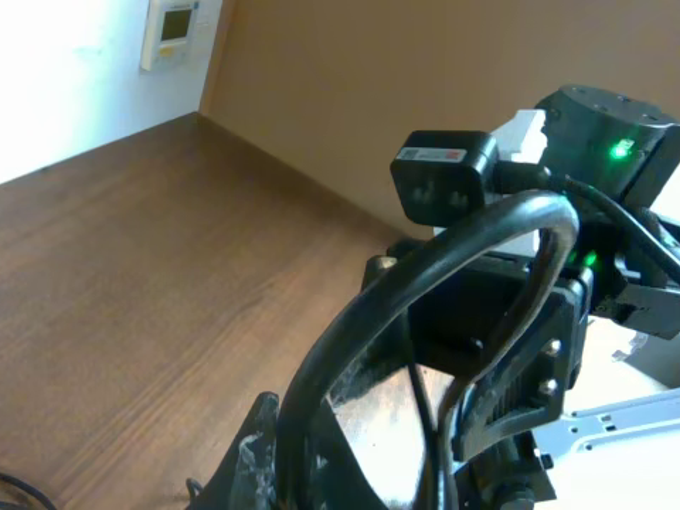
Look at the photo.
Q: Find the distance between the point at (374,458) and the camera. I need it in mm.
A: 587
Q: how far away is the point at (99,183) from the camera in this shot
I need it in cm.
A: 74.7
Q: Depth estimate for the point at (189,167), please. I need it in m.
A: 0.889
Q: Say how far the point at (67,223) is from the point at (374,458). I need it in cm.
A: 54.9
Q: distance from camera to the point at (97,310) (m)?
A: 0.566
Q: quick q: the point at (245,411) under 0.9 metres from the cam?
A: Yes
